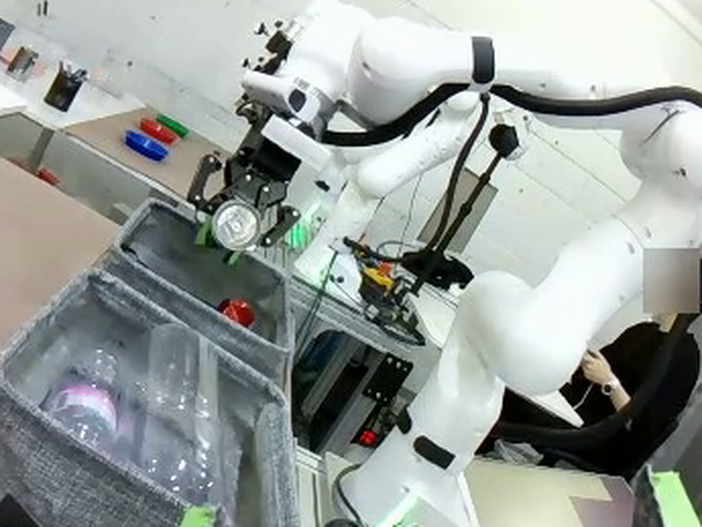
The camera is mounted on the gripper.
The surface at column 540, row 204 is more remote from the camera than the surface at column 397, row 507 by 243.4 centimetres.
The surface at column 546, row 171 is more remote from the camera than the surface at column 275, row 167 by 248.2 centimetres.
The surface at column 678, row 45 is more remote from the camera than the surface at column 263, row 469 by 257.0 centimetres.
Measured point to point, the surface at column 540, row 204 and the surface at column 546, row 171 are 15.5 centimetres apart.
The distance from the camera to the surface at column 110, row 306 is 62.9 centimetres.
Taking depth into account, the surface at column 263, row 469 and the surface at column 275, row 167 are 38.9 centimetres apart.
